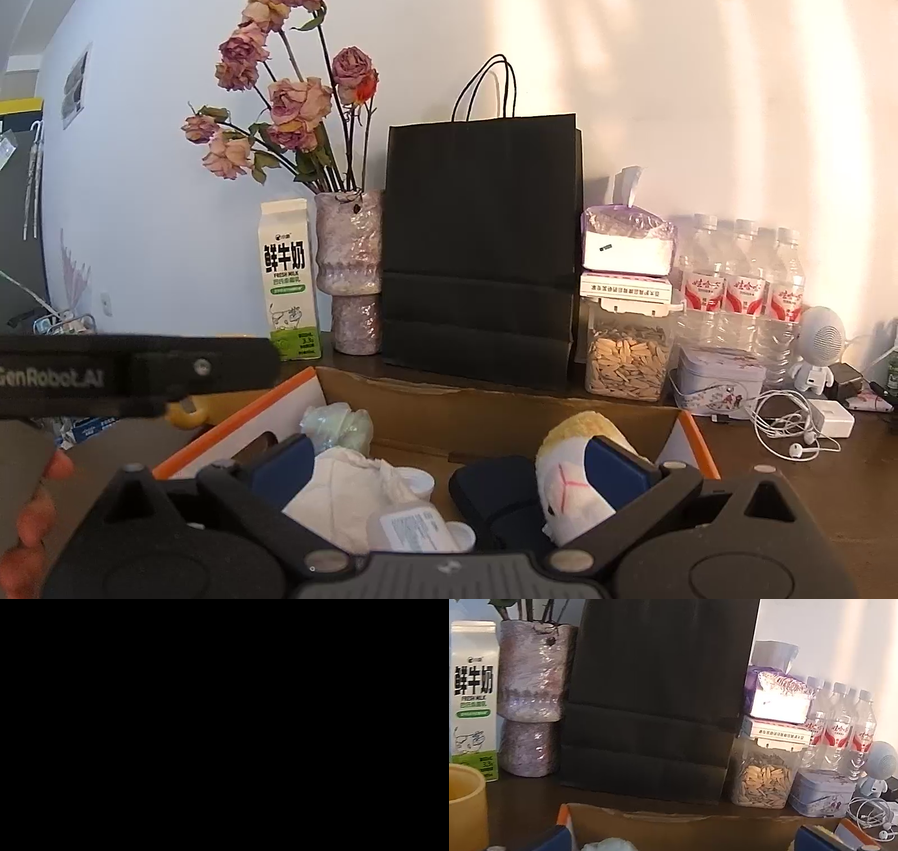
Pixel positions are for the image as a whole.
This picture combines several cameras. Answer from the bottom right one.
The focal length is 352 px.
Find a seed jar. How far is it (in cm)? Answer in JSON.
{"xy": [761, 777], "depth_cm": 55.1}
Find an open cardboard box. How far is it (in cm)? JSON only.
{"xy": [700, 827], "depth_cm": 35.8}
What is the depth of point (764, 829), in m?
0.38
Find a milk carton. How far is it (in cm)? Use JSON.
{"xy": [474, 701], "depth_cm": 42.2}
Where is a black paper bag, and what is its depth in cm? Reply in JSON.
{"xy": [657, 692], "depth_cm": 50.6}
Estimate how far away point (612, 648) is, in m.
0.48
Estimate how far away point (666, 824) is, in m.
0.35
